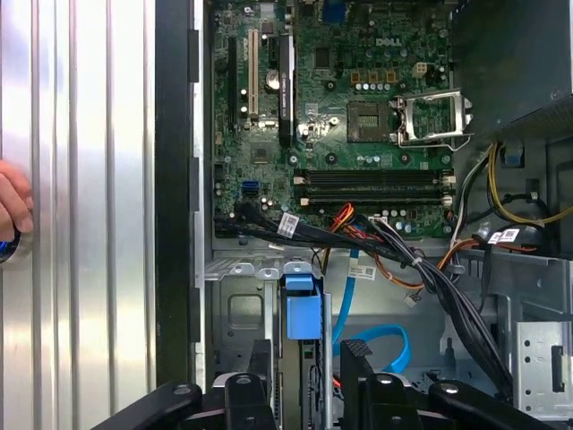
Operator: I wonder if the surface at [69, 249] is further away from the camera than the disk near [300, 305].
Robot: yes
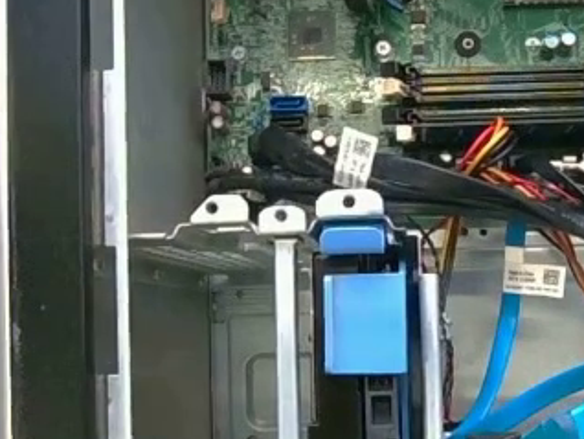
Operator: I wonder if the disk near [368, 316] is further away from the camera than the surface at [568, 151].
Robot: no
